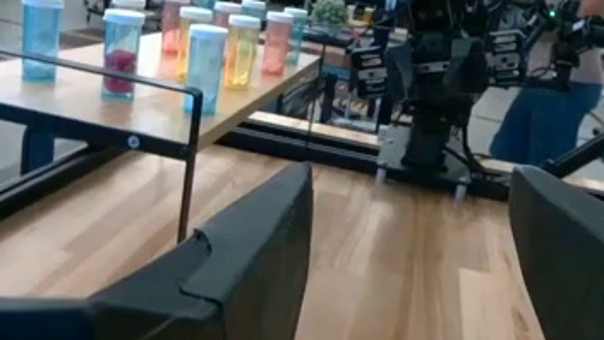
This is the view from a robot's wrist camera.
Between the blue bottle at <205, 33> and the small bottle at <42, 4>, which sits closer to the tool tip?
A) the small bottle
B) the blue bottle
B
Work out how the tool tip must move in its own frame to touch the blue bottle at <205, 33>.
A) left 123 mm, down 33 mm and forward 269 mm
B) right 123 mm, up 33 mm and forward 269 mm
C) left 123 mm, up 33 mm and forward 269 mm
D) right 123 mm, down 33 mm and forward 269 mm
A
